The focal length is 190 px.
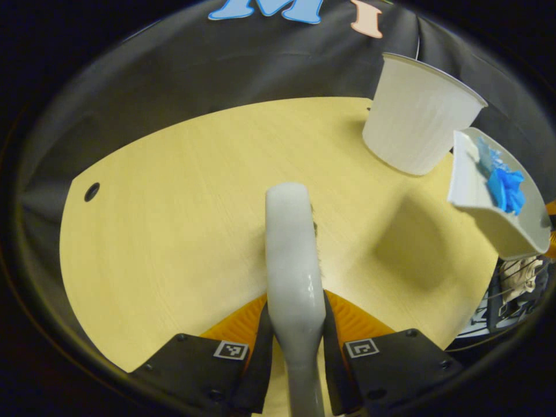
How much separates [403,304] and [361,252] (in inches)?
4.41

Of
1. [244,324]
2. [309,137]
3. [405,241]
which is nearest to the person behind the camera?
[244,324]

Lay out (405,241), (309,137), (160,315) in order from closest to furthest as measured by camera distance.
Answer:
(160,315) < (405,241) < (309,137)

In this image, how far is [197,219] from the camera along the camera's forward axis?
0.253 meters

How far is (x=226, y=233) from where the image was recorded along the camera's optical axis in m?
0.243

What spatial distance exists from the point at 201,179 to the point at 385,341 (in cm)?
32.9

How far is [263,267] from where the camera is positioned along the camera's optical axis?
21.8 cm

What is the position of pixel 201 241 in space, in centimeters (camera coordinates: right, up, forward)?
(-10.5, -5.1, 23.5)

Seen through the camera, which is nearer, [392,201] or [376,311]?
[376,311]

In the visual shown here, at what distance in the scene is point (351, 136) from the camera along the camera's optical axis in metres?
0.393

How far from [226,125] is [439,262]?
0.548m

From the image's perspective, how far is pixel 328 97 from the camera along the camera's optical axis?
54.6 cm

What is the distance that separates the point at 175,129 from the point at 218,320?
0.481 m

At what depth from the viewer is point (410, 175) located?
33.0cm

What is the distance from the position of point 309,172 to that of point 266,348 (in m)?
0.294

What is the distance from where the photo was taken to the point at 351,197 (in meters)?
0.285

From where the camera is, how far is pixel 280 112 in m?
0.442

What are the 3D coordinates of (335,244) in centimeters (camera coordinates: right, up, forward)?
(7.7, -5.6, 23.7)

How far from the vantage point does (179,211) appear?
0.260 metres

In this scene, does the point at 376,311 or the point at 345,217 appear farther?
the point at 345,217

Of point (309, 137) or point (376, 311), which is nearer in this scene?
point (376, 311)

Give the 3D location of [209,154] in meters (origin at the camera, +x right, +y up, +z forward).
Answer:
(-0.135, 0.120, 0.334)

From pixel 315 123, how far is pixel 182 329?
0.533 m
